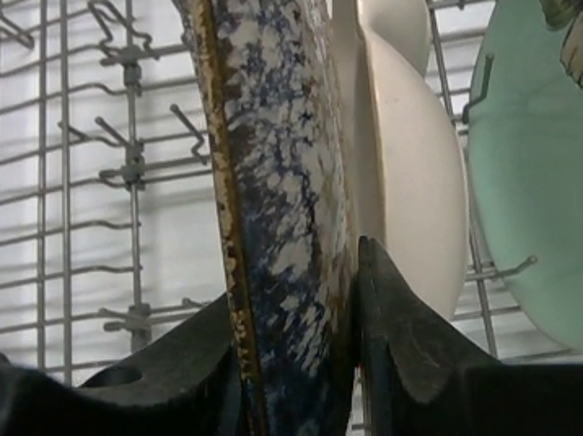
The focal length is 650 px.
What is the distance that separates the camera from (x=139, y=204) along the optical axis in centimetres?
46.7

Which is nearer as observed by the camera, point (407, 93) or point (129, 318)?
point (407, 93)

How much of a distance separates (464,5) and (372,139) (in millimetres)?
284

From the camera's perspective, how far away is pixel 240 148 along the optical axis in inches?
3.05

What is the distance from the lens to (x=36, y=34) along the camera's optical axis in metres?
0.521

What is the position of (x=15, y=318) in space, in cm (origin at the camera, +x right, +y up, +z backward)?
(-19.3, -7.0, -47.6)

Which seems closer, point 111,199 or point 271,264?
point 271,264

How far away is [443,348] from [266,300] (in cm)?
2.4

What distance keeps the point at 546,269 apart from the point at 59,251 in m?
0.335

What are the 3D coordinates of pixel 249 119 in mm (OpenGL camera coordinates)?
(-5, 12, -79)

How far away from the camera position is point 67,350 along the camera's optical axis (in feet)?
1.391

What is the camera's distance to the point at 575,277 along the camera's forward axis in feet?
1.004

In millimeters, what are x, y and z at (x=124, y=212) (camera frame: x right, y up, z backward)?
(-118, 5, -469)

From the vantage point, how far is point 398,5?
24.1 centimetres

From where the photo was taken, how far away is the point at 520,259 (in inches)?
13.94

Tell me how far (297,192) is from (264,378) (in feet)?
0.082

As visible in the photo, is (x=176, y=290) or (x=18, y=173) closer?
(x=176, y=290)

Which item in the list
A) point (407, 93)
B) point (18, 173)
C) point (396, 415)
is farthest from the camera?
point (18, 173)

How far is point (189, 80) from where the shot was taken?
46.7 centimetres

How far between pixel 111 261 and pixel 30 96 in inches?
6.07

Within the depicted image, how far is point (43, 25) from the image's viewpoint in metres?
0.500

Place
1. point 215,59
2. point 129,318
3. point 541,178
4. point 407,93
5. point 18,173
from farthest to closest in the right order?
point 18,173 > point 129,318 > point 541,178 > point 407,93 > point 215,59

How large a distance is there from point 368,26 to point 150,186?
0.277 m
